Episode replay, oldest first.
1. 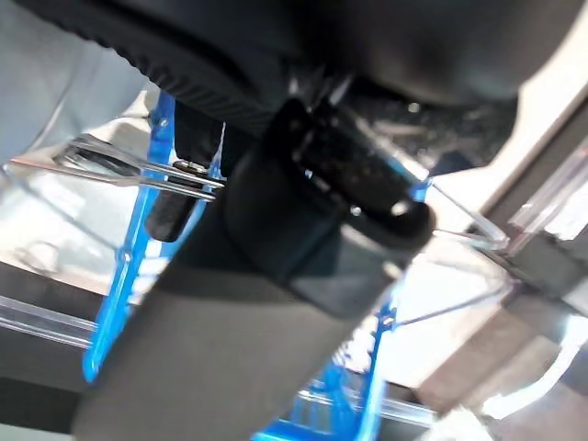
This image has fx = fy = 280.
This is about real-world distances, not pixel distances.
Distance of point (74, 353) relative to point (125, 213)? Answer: 26.8 cm
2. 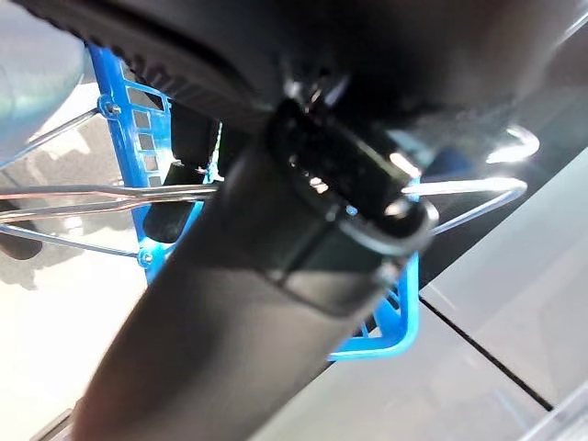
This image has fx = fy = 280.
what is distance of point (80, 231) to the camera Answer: 47.4 cm
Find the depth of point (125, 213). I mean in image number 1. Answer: 49.4 cm
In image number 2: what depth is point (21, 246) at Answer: 44.9 cm
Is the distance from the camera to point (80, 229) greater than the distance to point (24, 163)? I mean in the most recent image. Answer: Yes
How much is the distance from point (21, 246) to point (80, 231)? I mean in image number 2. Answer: 9.0 cm
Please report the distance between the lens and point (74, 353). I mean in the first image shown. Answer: 49.5 cm
